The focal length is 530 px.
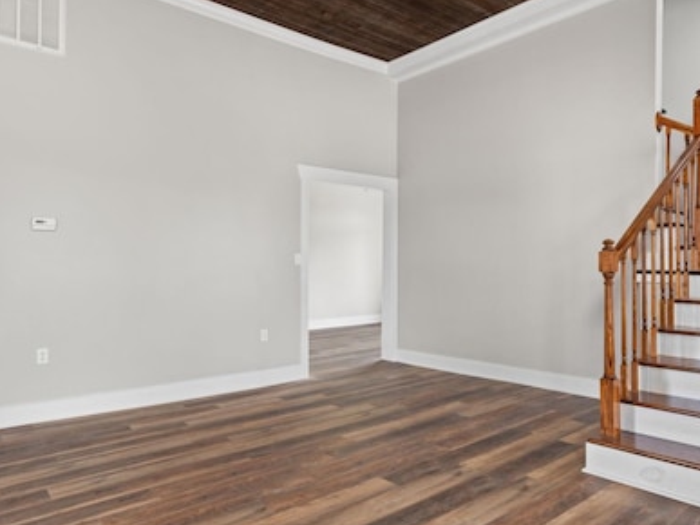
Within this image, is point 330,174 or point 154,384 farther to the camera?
point 330,174

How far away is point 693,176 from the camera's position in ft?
13.6

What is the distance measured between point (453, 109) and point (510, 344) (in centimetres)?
257

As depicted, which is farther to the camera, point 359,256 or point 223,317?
point 359,256

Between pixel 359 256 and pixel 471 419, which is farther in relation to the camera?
pixel 359 256

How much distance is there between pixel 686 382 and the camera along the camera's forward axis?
2948mm

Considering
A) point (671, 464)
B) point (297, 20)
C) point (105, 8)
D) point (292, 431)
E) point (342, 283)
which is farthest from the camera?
point (342, 283)

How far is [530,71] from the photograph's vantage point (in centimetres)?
491

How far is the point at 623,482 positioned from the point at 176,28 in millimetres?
4739

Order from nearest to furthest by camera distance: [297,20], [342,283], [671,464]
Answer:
[671,464] < [297,20] < [342,283]

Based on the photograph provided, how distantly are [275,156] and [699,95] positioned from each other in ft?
12.2

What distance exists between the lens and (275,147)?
526cm

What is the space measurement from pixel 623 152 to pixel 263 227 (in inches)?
129

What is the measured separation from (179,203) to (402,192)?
264cm

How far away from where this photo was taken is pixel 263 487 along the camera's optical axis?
2.76 metres

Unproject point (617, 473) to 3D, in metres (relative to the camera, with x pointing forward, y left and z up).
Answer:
(2.68, -1.42, -1.11)

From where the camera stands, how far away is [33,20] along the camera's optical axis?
401 centimetres

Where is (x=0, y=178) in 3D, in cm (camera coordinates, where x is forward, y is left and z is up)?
(388, 243, 59)

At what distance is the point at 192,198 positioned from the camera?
4.74 metres

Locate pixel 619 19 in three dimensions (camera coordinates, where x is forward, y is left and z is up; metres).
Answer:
(4.23, -2.24, 2.02)

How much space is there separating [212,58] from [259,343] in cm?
264

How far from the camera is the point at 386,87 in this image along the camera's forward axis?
624 cm

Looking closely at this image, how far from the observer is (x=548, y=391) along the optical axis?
4.55 m
